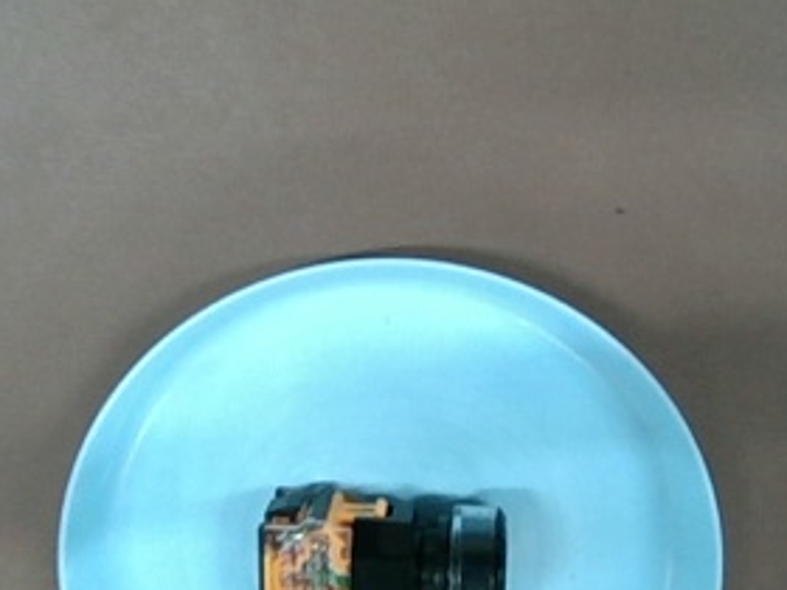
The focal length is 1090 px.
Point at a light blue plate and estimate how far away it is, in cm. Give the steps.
Location: (375, 375)
Endpoints: (60, 560), (720, 560)
Span in the image = 720 - 60 = 660 px
Physical span ≈ 18.6 cm
Distance from the camera = focal length · physical span / span in the image = 1090 · 18.6 / 660 = 30.7 cm
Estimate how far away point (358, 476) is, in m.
0.315
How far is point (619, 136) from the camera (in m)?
0.294
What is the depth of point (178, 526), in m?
0.319
